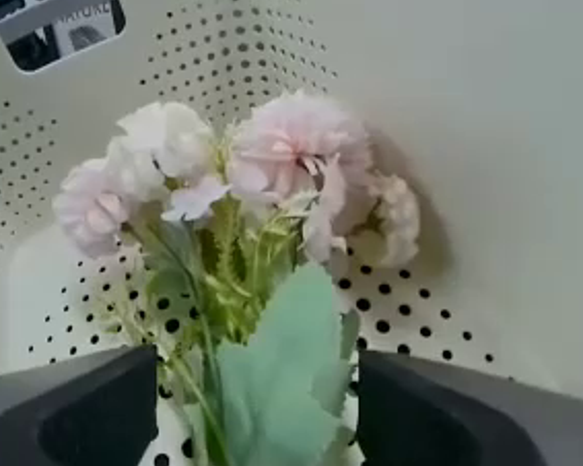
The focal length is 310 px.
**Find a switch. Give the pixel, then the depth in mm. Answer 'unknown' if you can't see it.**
unknown

**Point to any flowers, then give the depth in mm. Answer 'unknown' if you can't see it.**
(246, 198), 111 mm

